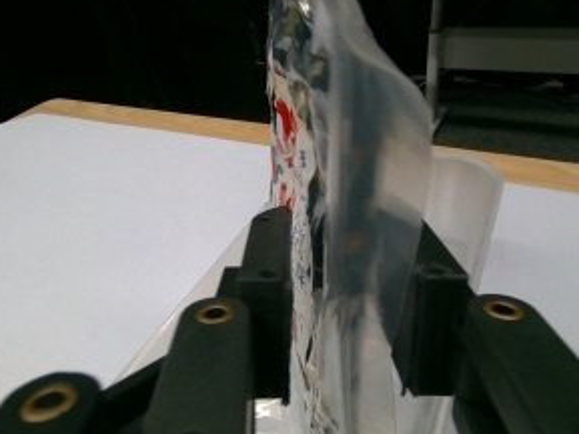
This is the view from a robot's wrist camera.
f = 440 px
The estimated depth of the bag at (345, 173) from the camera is 7 cm.
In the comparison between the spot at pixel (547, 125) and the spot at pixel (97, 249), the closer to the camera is the spot at pixel (97, 249).
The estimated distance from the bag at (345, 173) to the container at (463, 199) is 20 cm.
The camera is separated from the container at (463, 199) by 25 cm.
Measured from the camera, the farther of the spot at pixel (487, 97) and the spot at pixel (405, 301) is the spot at pixel (487, 97).
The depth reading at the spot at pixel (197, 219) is 38 cm.
